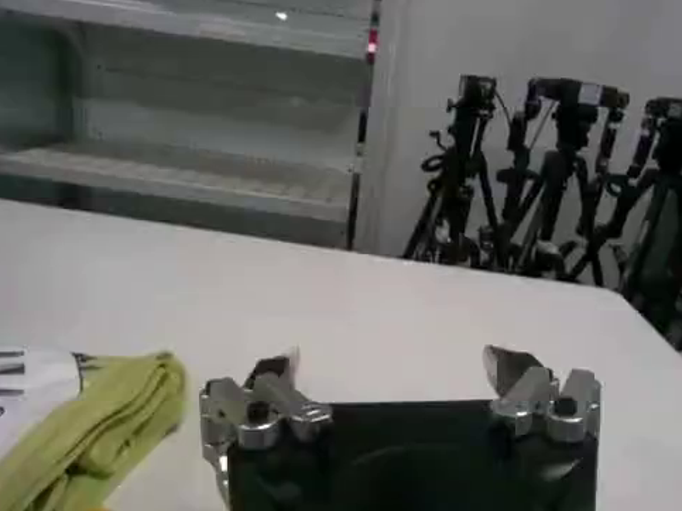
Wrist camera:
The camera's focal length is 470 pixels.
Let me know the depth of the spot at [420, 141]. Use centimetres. 149.3 centimetres
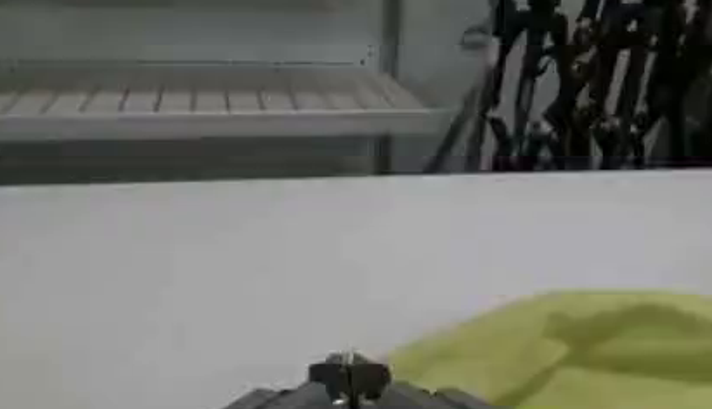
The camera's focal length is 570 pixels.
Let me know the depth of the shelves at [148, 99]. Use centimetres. 97.0 centimetres
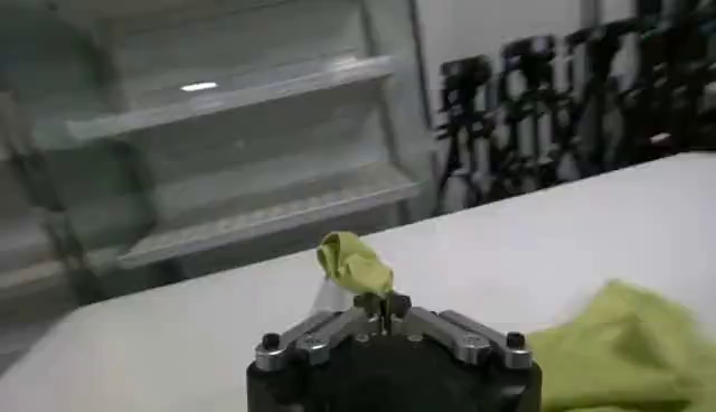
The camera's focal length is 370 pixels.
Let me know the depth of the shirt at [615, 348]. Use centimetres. 30.4 centimetres
